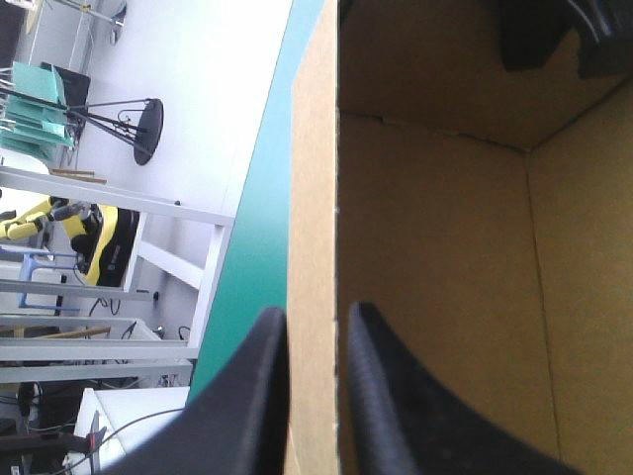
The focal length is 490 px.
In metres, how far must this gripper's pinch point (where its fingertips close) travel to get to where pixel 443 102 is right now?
0.163

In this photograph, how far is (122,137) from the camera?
3.373 meters

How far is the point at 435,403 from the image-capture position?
7.5 cm

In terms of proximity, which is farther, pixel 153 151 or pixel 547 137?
pixel 153 151

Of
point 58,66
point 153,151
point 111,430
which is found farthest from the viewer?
point 58,66

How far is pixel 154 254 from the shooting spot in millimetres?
2600

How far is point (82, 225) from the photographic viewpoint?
3300 mm

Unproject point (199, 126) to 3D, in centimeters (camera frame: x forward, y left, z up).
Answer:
(277.6, 63.9, 49.3)

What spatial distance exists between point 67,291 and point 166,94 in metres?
1.392

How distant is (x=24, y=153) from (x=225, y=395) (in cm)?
354.6

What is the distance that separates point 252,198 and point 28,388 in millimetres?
1947

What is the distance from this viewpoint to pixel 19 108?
3.054 meters

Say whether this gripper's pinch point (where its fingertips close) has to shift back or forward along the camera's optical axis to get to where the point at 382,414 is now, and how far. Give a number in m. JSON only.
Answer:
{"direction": "back", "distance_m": 0.047}

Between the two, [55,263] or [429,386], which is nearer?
[429,386]

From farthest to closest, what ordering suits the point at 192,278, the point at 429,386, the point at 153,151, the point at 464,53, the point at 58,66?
the point at 58,66
the point at 153,151
the point at 192,278
the point at 464,53
the point at 429,386

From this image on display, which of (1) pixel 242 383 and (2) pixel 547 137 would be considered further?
(2) pixel 547 137

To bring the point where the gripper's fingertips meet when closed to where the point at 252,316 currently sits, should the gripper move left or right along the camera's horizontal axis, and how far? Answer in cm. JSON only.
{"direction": "left", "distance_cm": 6.7}

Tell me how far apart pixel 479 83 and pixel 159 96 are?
3386mm

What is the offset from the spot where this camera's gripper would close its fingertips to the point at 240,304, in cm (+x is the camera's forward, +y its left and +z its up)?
(44.3, 8.3, -7.4)

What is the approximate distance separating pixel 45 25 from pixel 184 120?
2.575 meters

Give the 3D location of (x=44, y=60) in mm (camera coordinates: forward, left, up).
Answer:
(4575, 2480, 1411)

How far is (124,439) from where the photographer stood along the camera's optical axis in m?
1.382

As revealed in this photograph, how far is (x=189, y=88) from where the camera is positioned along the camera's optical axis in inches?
118.28

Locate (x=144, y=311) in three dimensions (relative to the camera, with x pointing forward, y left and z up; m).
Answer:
(2.859, 0.972, -0.572)

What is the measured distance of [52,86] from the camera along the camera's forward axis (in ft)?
10.588

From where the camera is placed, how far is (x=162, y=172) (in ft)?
9.897

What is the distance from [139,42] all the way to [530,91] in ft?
13.651
